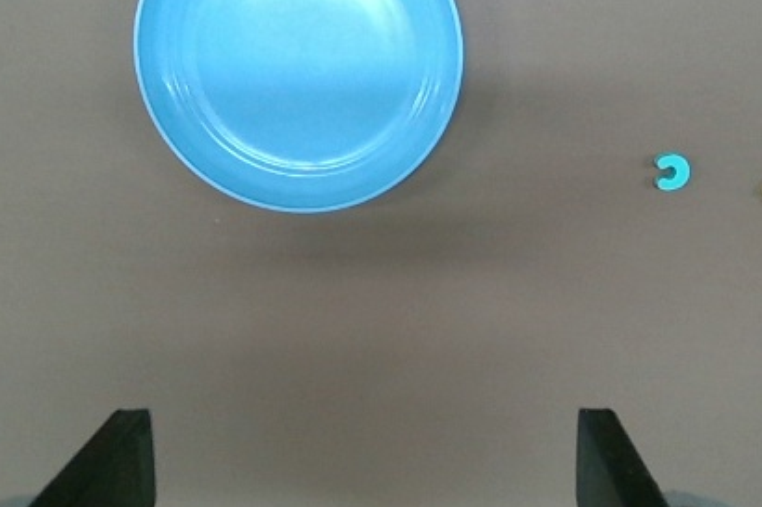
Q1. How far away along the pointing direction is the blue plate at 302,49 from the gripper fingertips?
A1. 30.2 cm

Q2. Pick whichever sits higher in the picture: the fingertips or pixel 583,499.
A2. The fingertips

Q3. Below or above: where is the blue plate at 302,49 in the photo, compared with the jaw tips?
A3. Above

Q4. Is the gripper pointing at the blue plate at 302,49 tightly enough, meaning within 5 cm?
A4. No

